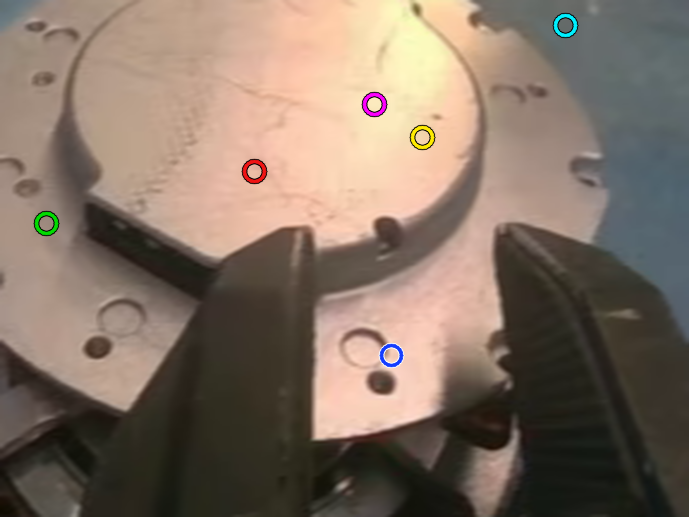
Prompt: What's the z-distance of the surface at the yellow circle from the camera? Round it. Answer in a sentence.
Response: The surface at the yellow circle is at a depth of 12 cm.

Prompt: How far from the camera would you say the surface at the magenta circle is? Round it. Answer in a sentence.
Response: The surface at the magenta circle lies at roughly 12 cm from the camera.

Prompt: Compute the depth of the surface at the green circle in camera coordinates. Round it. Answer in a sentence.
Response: The surface at the green circle has a depth from the camera of 11 cm.

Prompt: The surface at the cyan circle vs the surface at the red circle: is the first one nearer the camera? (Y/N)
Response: N

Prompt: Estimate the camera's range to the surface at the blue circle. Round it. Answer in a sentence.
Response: The scene depth at the surface at the blue circle is 10 cm.

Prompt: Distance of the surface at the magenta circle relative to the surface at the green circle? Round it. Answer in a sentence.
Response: The distance from the surface at the green circle to the surface at the magenta circle is 4 cm.

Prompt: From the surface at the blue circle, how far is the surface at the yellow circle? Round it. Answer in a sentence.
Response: The surface at the yellow circle lies at a distance from the surface at the blue circle of about 3 cm.

